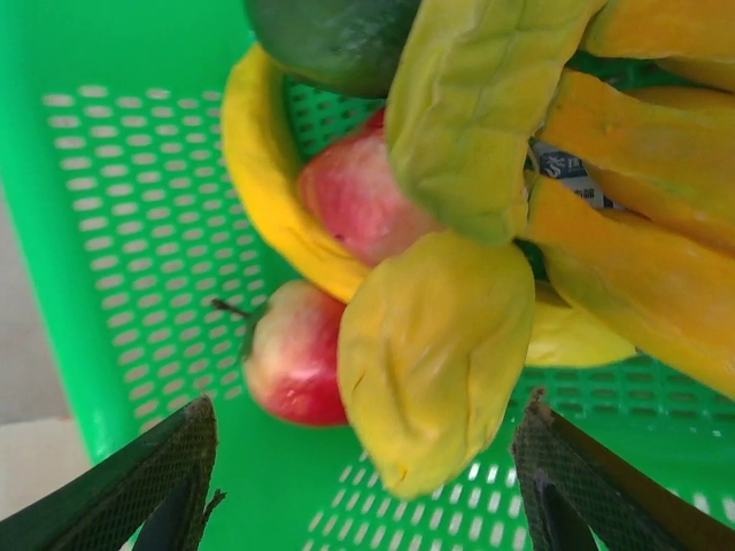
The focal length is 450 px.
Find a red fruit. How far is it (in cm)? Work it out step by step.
Location: (292, 361)
Opposite edges: (294, 281), (295, 423)
Span in pixels = √((295 − 294)² + (423 − 281)²) = 142 px
True span ≈ 5.6 cm
Distance = focal length × true span / span in pixels = 450 × 5.6 / 142 = 17.7 cm
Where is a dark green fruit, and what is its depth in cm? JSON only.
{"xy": [340, 46], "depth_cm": 12.5}
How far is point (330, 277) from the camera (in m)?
0.17
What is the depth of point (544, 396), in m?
0.17
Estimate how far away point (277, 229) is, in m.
0.17
